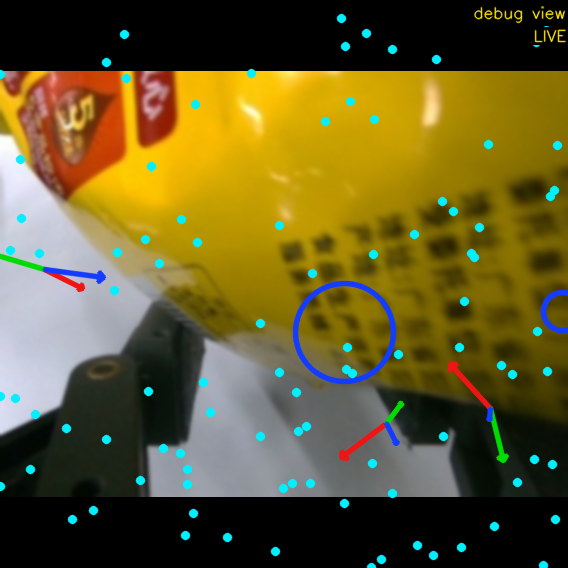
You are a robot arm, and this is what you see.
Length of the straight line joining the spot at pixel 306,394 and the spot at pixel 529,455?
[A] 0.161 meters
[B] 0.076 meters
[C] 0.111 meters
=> B
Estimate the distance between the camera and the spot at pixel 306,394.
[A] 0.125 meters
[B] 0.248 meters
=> A
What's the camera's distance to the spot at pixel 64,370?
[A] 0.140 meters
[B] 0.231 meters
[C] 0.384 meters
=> A
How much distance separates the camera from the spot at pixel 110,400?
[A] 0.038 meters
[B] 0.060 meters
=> B
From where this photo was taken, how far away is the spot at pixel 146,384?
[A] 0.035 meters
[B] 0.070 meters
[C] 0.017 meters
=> B
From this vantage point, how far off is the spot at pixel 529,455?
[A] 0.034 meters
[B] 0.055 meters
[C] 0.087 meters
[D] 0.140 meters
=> B
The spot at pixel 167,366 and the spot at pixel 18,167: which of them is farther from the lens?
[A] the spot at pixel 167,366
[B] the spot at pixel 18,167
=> B
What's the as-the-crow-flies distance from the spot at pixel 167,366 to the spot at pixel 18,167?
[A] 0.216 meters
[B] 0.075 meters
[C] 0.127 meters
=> A
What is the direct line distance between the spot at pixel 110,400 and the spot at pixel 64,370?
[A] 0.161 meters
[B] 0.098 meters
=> B
